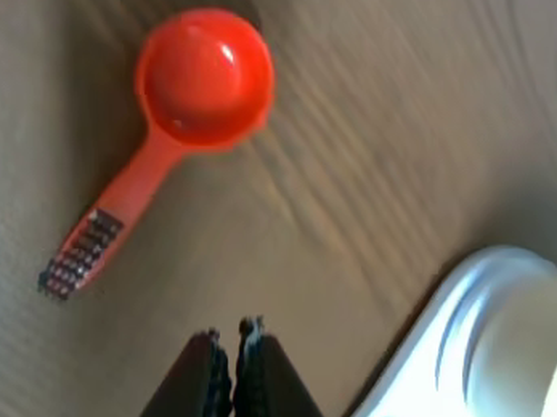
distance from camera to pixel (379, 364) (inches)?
Approx. 14.3 inches.

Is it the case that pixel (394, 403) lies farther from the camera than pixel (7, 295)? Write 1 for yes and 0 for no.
1

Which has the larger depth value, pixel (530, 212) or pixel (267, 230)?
Pixel (530, 212).

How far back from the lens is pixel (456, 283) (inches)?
Approx. 14.4 inches.

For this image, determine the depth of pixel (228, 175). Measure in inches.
Approx. 11.0 inches.

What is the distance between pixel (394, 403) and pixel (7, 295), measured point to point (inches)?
Approx. 9.6 inches.

